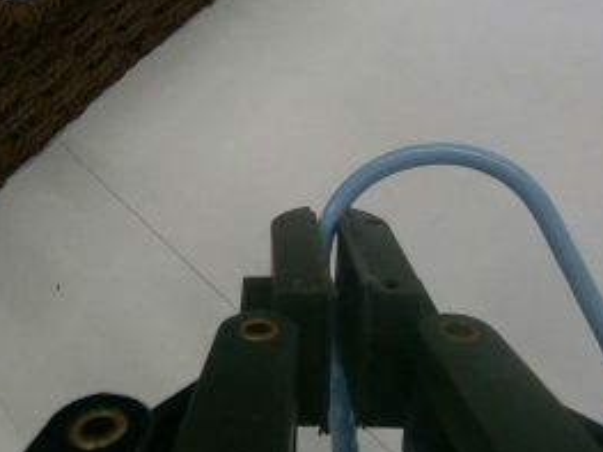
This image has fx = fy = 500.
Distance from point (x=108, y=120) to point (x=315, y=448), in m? 0.185 metres
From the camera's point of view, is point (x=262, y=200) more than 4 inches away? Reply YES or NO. YES
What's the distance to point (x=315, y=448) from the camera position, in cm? 17.3 centimetres
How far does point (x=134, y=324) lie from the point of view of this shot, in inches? 7.9 inches
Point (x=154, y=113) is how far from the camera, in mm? 250 millimetres
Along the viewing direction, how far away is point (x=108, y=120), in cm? 25.2 centimetres
